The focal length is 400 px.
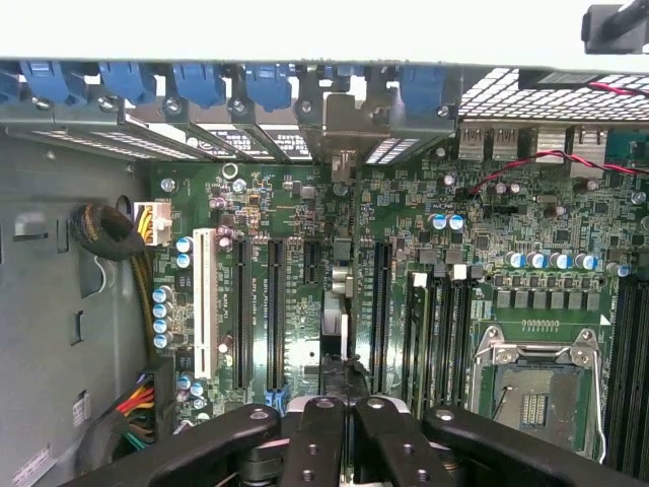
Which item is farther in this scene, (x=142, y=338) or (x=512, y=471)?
(x=142, y=338)

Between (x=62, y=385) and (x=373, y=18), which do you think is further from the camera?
(x=62, y=385)

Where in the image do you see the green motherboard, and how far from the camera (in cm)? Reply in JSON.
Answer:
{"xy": [506, 233], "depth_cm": 22.9}

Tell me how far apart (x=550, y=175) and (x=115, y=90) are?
0.218m

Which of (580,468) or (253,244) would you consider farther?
(253,244)

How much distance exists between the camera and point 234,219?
0.762 feet

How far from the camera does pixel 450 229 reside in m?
0.229

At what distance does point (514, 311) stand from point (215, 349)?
0.582ft

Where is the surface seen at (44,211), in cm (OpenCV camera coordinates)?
(-11.1, -1.5, 15.7)

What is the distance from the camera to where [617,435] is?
238 millimetres

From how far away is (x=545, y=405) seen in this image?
0.780 feet

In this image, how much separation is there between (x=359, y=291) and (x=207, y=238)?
9.1 centimetres

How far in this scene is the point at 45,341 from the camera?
0.160 m

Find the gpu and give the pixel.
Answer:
[342,305]

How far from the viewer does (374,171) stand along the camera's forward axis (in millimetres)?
228

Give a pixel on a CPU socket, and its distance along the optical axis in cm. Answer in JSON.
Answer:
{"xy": [532, 390], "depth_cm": 23.7}

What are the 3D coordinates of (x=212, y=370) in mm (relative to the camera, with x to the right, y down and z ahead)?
(-65, 72, 232)

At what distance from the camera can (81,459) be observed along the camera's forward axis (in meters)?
0.179

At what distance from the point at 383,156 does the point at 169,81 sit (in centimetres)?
10.2

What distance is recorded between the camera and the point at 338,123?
0.121 metres
